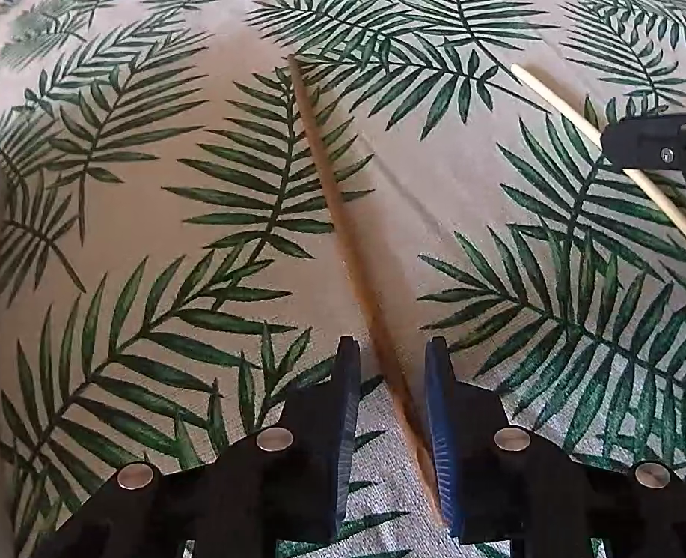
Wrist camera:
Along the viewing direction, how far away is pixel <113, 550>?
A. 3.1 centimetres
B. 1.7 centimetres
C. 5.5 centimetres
C. 5.5 centimetres
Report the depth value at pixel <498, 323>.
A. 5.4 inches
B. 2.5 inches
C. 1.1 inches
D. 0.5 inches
A. 5.4 inches
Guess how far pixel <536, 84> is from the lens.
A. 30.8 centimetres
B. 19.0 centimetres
B. 19.0 centimetres
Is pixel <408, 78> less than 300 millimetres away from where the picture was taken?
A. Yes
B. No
A. Yes
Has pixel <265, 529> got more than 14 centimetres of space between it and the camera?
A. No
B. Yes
A. No
